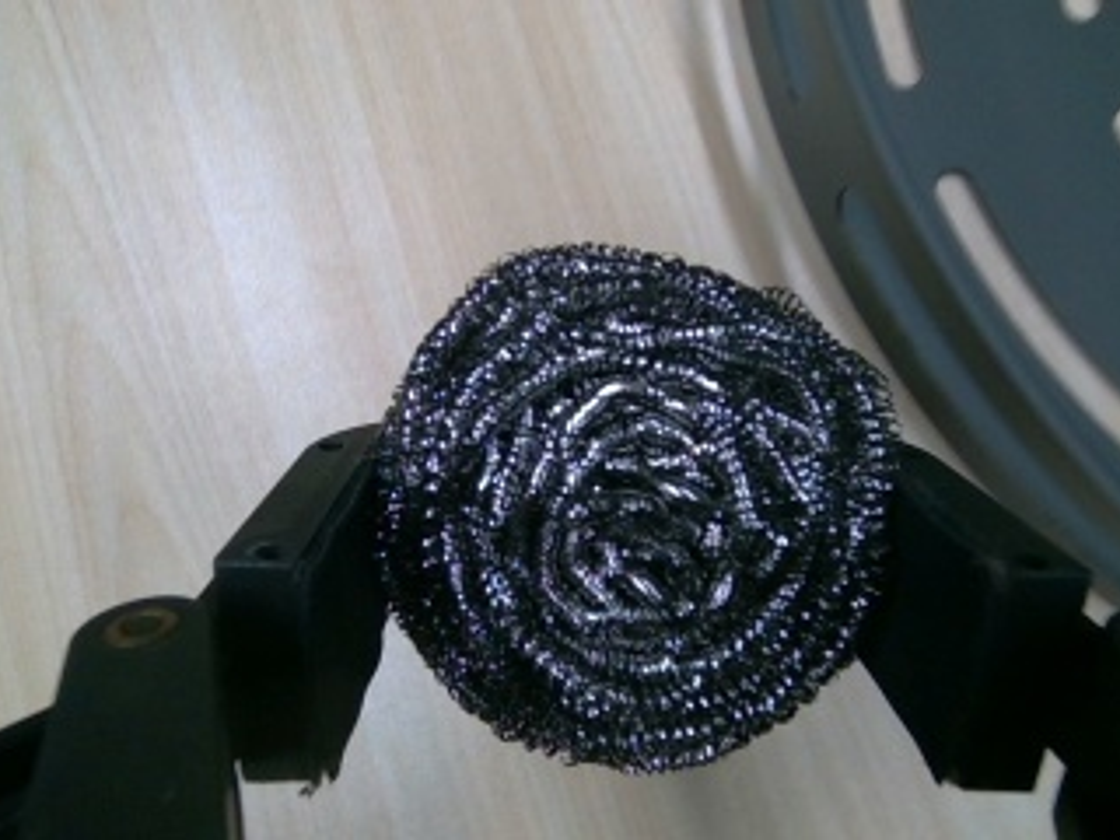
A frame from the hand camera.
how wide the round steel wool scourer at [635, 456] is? 4.6 cm.
